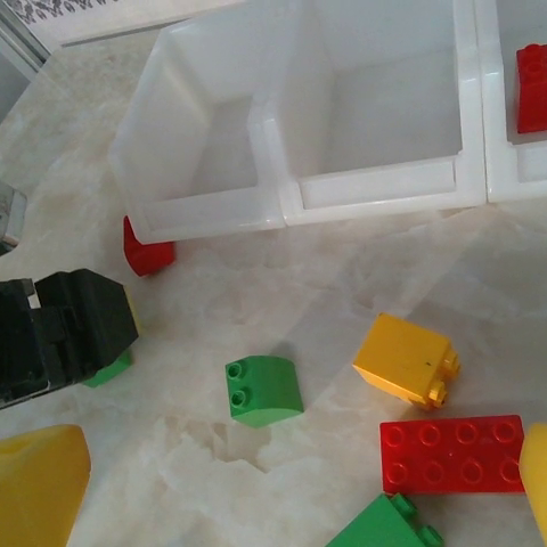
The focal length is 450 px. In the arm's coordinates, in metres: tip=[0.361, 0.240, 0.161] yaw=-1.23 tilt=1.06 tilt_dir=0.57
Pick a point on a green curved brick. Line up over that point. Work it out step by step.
Green curved brick: pixel (267, 391)
Spot straight below the gripper: (416, 503)
Error right in the image ≈ -0.072 m
Error up in the image ≈ 0.058 m
Image right, in the arm's axes = (cos(yaw), sin(yaw)) = (cos(-1.23), sin(-1.23)) = (0.334, -0.942)
Image up, in the arm's axes = (-sin(yaw), cos(yaw)) = (0.942, 0.334)
Move = error right · image right + error up · image up = -0.072 · (0.334, -0.942) + 0.058 · (0.942, 0.334) = (0.031, 0.087) m
Target = tip + move = (0.361, 0.240) + (0.031, 0.087) = (0.392, 0.327) m
Length of the move = √(0.031² + 0.087²) = 0.092 m
Lined up already (within 0.02 m)? 0.092 ≥ 0.02, so no
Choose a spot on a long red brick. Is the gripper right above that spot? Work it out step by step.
Long red brick: pixel (454, 455)
Spot straight below the gripper: (416, 503)
Error right in the image ≈ 0.019 m
Error up in the image ≈ 0.019 m
Image right, in the arm's axes = (cos(yaw), sin(yaw)) = (cos(-1.23), sin(-1.23)) = (0.334, -0.942)
Image up, in the arm's axes = (-sin(yaw), cos(yaw)) = (0.942, 0.334)
Move = error right · image right + error up · image up = 0.019 · (0.334, -0.942) + 0.019 · (0.942, 0.334) = (0.024, -0.012) m
Target = tip + move = (0.361, 0.240) + (0.024, -0.012) = (0.385, 0.228) m
Length of the move = √(0.024² + (-0.012)²) = 0.027 m
Lined up (within 0.02 m)? 0.027 ≥ 0.02, so no
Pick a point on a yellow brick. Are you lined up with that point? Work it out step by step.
Yellow brick: pixel (408, 360)
Spot straight below the gripper: (416, 503)
Error right in the image ≈ 0.007 m
Error up in the image ≈ 0.061 m
Image right, in the arm's axes = (cos(yaw), sin(yaw)) = (cos(-1.23), sin(-1.23)) = (0.334, -0.942)
Image up, in the arm's axes = (-sin(yaw), cos(yaw)) = (0.942, 0.334)
Move = error right · image right + error up · image up = 0.007 · (0.334, -0.942) + 0.061 · (0.942, 0.334) = (0.060, 0.014) m
Target = tip + move = (0.361, 0.240) + (0.060, 0.014) = (0.421, 0.254) m
Length of the move = √(0.060² + 0.014²) = 0.062 m
Lined up (within 0.02 m)? 0.062 ≥ 0.02, so no
